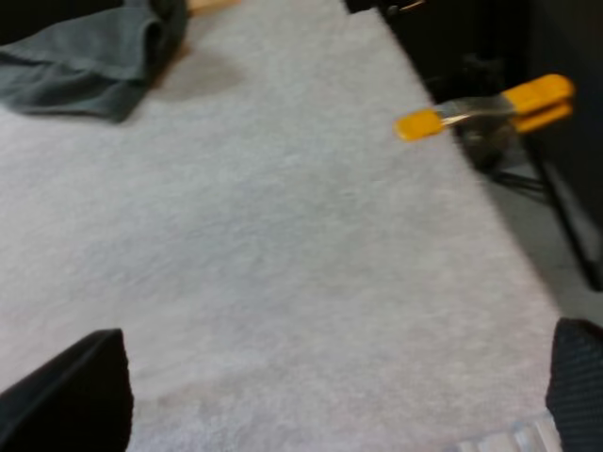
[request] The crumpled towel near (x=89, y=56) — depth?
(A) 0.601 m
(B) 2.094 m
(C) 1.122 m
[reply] (A) 0.601 m
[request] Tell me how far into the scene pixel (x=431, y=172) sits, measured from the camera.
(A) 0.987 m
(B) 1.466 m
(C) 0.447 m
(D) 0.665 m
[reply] (C) 0.447 m
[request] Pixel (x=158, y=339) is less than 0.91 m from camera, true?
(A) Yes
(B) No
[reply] (A) Yes
